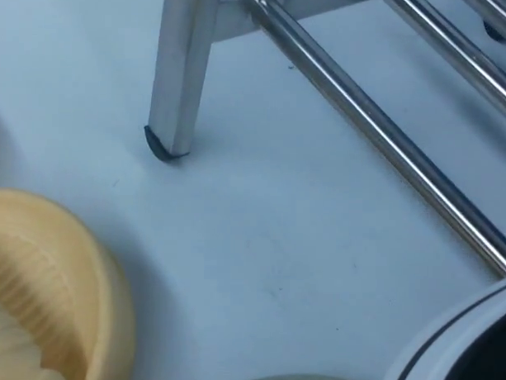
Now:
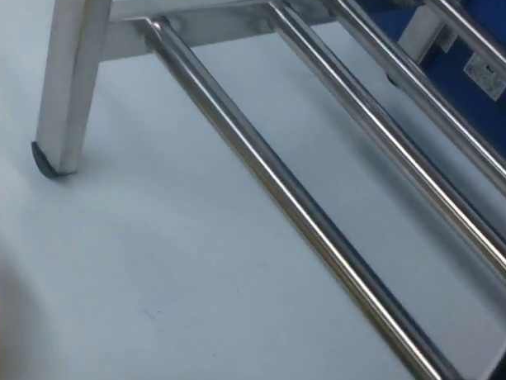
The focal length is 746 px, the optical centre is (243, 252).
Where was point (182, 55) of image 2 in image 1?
[290, 29]
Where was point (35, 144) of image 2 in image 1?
[148, 128]
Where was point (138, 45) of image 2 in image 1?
[245, 24]
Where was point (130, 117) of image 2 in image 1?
[233, 95]
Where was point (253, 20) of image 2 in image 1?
out of view
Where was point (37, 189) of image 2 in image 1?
[153, 172]
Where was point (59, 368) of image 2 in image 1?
[191, 346]
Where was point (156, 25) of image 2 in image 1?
[263, 2]
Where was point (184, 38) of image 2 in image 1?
[290, 12]
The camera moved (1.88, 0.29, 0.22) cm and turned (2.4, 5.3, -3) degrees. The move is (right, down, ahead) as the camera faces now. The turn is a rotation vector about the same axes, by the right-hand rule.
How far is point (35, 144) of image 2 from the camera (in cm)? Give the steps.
Same point in image 1: (148, 128)
Lens distortion: small
Without the rotation = (148, 128) rotated by (-2.4, -5.3, 3) degrees = (84, 152)
Disparity in x = 84 - 35 = 49 px
Pixels from centre = 84 - 243 = -159 px
Depth = (focal length × move right - pixels from centre × move ahead) / disparity = (746 × 1.88 - (-159) × 0.22) / 49 = (1402.48 - (-34.98)) / 49 = 1437.46 / 49 = 29.3 cm
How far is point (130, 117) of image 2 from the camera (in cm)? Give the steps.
Same point in image 1: (233, 95)
Lens distortion: small
Without the rotation = (233, 95) rotated by (-2.4, -5.3, 3) degrees = (171, 125)
Disparity in x = 171 - 130 = 41 px
Pixels from centre = 171 - 243 = -72 px
Depth = (focal length × move right - pixels from centre × move ahead) / disparity = (746 × 1.88 - (-72) × 0.22) / 41 = (1402.48 - (-15.84)) / 41 = 1418.32 / 41 = 34.6 cm
